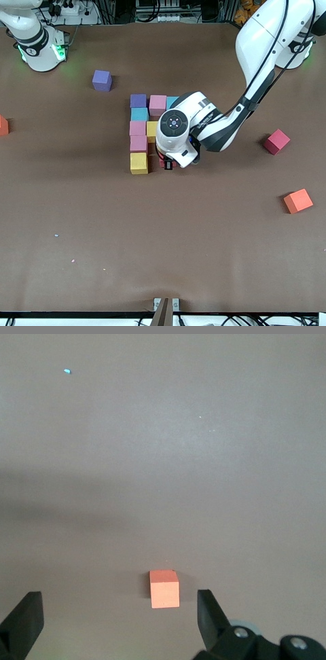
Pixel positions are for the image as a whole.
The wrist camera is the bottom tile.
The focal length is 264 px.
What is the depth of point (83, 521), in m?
0.59
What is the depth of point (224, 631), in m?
0.11
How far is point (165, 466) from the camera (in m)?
0.57
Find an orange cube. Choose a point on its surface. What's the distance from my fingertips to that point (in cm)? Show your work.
Where the fingertips would meet: pixel (121, 593), depth ≈ 16.4 cm
Orange cube: pixel (164, 588), depth ≈ 56.0 cm
Ahead = object depth − fingertip depth = 56.0 − 16.4 = 39.6 cm
Right of the fingertips ≈ 6.6 cm
Down from the fingertips ≈ 13.3 cm
Total distance = √(ahead² + right² + down²) = √(39.6² + 6.6² + 13.3²) = 42.3 cm
